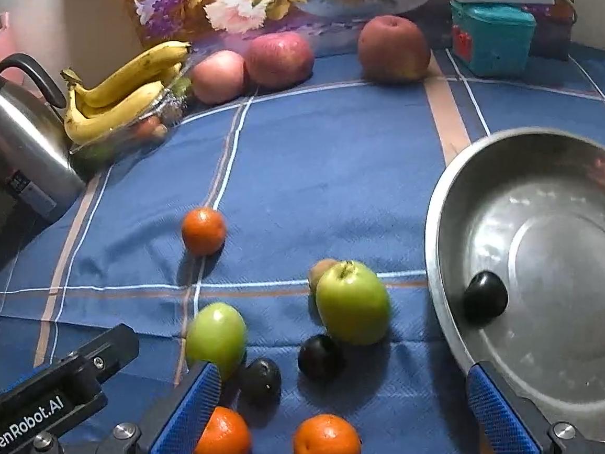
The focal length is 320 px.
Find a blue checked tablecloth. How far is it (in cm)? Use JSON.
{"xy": [343, 165], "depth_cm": 25.0}
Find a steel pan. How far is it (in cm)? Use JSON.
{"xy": [604, 207], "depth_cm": 19.6}
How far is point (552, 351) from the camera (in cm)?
16.7
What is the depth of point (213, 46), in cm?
32.2
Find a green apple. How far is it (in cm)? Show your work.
Location: (353, 301)
Endpoints: (349, 260), (349, 343)
Apparent span = 343 - 260 = 83 px
True span ~ 4.5 cm
Depth = focal length * true span / apparent span = 320 * 4.5 / 83 = 17.3 cm
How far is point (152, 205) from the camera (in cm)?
28.0
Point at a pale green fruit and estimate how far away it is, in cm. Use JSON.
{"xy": [215, 338], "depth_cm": 17.5}
